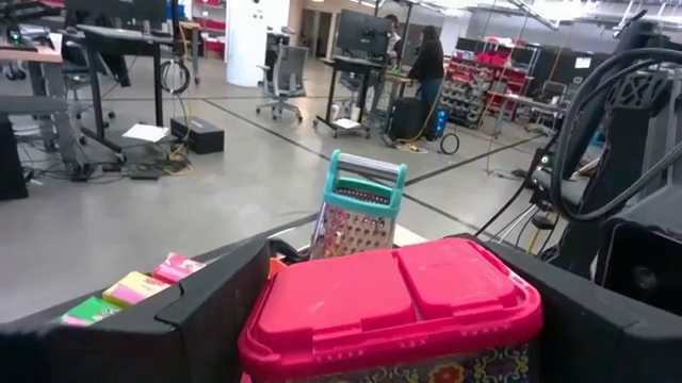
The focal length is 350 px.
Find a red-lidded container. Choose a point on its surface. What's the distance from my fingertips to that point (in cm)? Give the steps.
Where the fingertips would meet: pixel (376, 255), depth ≈ 11.0 cm
Red-lidded container: pixel (418, 313), depth ≈ 7.0 cm
Forward = object depth - fingertip depth = 7.0 - 11.0 = -4.0 cm
Right of the fingertips ≈ 0.5 cm
Down from the fingertips ≈ 0.5 cm
Total distance = √(forward² + right² + down²) = √((-4.0)² + 0.5² + 0.5²) = 4.1 cm
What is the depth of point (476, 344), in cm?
6.6
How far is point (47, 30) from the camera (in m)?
2.734
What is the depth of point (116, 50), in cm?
283.8
